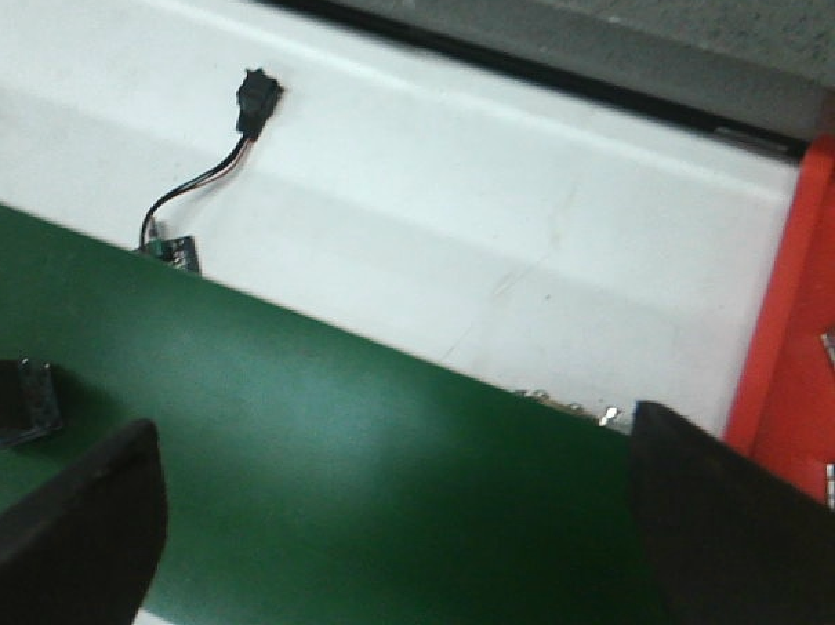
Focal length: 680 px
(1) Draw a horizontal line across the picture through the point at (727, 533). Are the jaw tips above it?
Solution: Yes.
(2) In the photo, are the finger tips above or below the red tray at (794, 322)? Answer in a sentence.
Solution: In the photo, the finger tips are below the red tray at (794, 322).
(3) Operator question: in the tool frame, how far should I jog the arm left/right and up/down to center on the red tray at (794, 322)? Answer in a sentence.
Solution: The sideways and vertical offset from the gripper's axis to the red tray at (794, 322) is 20.3 centimetres to the right and 7.4 centimetres down.
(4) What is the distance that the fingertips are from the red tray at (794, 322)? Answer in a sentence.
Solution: Measured at the fingertips, my distance to the red tray at (794, 322) is 31.2 centimetres.
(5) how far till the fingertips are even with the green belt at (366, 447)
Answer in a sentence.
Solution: Moving straight along its axis, the tool tip reaches the level of the green belt at (366, 447) after 15.5 centimetres.
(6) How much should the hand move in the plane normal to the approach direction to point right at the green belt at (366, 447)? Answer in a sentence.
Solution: To line the gripper up with the green belt at (366, 447) in its own frame, it should move 1.4 centimetres to the left and 10.3 centimetres down.
